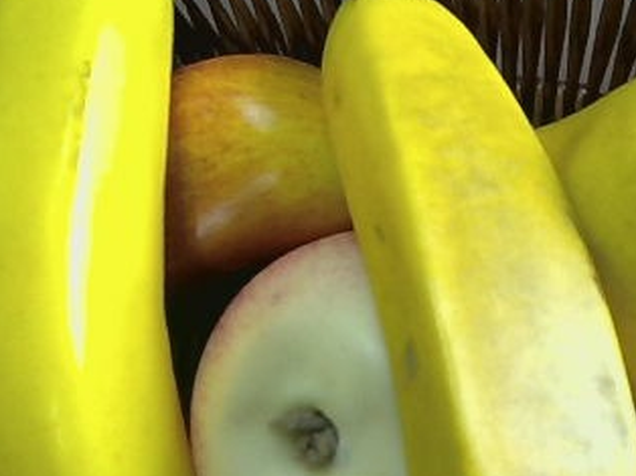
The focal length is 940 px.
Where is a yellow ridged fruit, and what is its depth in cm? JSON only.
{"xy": [523, 446], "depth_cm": 15.5}
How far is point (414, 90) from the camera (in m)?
0.192
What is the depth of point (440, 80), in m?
0.195
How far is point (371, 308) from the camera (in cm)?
18.7
